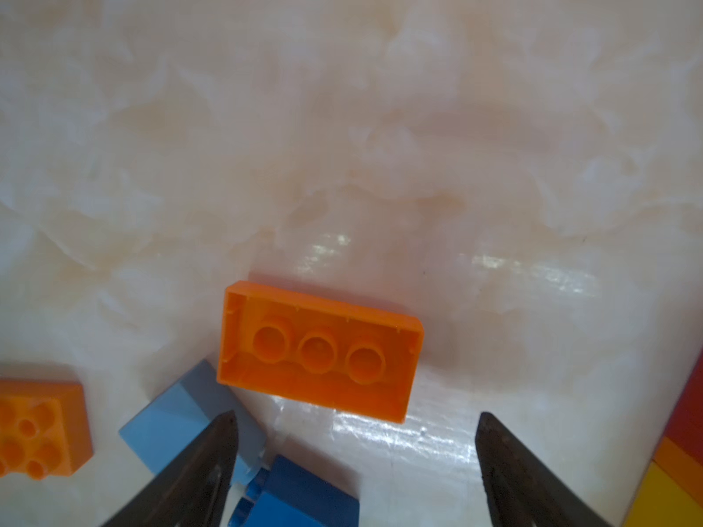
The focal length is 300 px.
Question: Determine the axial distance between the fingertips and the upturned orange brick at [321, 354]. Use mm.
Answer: 13

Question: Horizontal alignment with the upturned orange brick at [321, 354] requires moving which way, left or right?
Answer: left

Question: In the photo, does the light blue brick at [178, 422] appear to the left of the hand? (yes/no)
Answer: Yes.

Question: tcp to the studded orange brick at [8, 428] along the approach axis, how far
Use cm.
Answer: 1.2

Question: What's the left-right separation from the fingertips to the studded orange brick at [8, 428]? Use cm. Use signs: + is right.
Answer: -13.5

